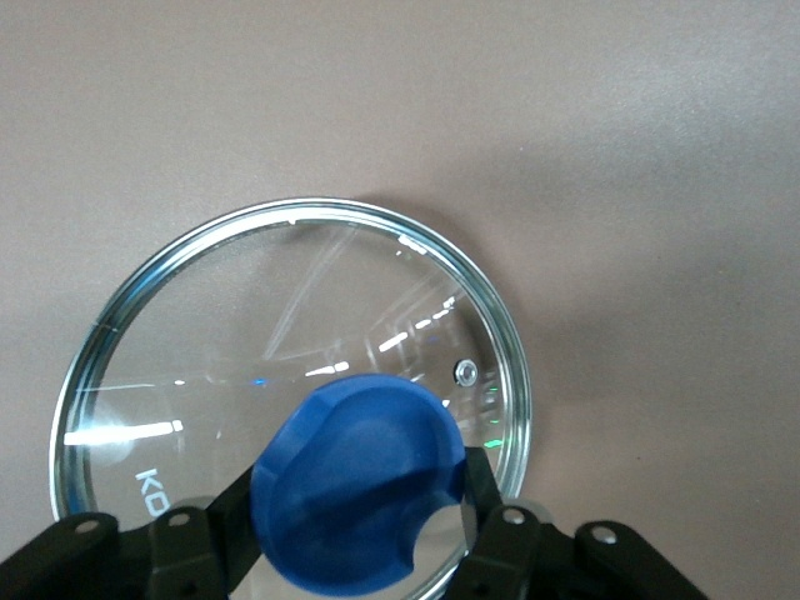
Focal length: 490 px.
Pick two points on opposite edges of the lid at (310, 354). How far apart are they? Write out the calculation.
Actual size ≈ 17.1 cm
Opposite edges: (66, 376), (518, 337)
Size in pixels = √((518 − 66)² + (376 − 337)²) = 454 px
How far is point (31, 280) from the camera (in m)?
0.229
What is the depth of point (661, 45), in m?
0.200
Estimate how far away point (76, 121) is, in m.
0.216
